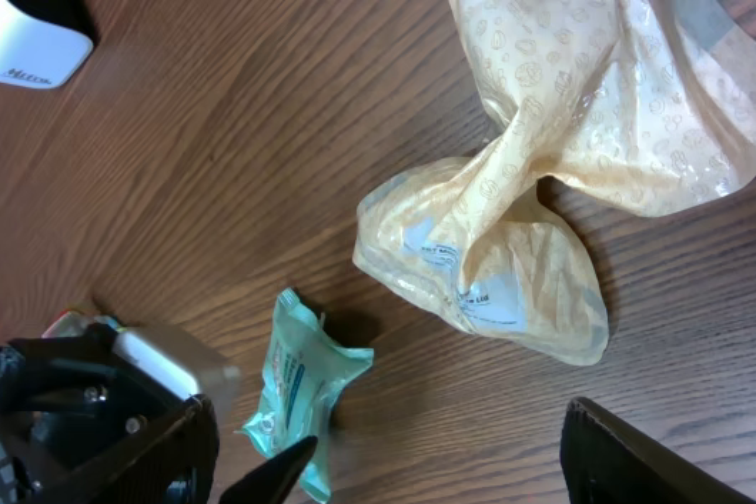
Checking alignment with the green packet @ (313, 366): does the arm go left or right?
Left, that's it.
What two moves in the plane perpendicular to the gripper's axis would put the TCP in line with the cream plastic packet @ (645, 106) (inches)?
The gripper should go 3.6 inches to the right and 2.0 inches up.
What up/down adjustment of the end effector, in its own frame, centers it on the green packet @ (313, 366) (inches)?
In the tool frame, the vertical correction needed to align with the green packet @ (313, 366) is 4.3 inches down.
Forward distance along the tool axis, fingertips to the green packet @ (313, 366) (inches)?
6.2 inches forward.
